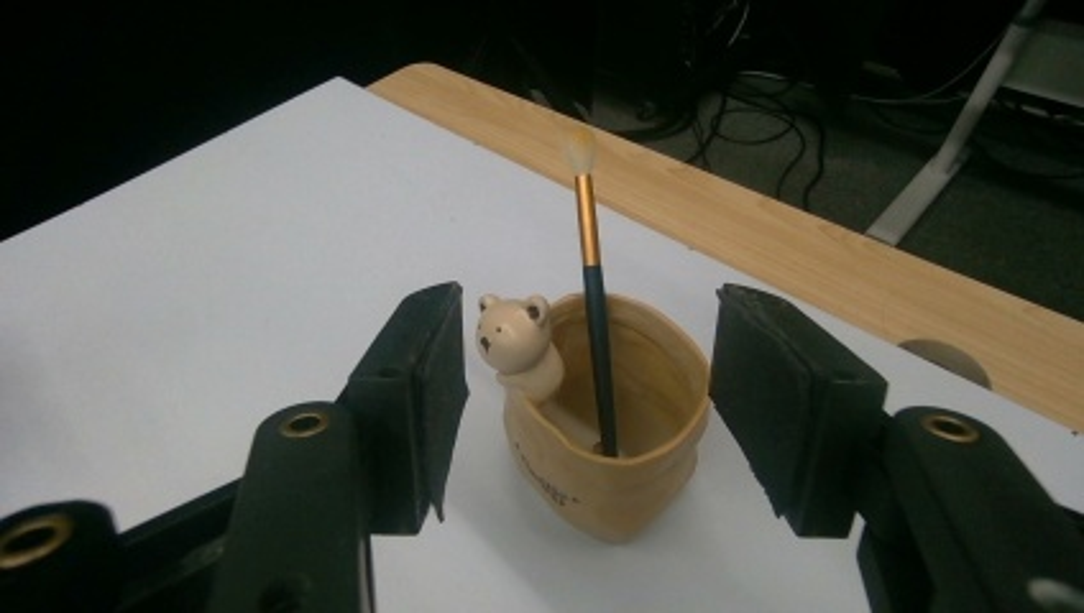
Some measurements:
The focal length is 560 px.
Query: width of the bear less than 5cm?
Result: yes
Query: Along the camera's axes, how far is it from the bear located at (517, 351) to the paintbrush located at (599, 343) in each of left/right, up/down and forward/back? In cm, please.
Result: right 3.1, up 0.1, forward 2.6
